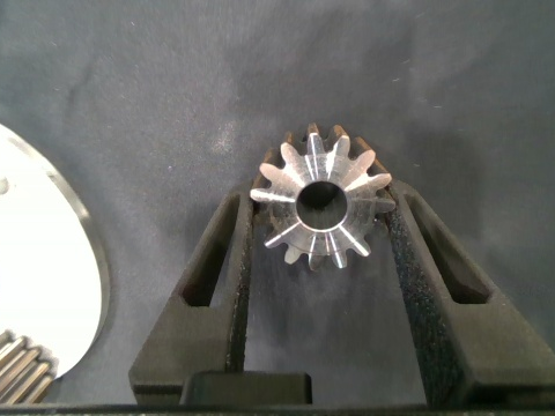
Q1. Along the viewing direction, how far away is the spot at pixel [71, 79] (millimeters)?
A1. It's roughly 132 millimeters from the lens.

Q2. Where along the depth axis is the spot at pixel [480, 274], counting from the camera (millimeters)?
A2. 82 millimeters.

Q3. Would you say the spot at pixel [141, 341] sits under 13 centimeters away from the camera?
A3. no

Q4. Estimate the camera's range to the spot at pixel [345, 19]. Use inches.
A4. Roughly 4.6 inches from the viewpoint.

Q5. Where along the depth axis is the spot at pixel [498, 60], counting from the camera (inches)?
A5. 4.5 inches or so.

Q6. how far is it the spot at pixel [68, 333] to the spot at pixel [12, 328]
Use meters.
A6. About 0.025 meters apart.

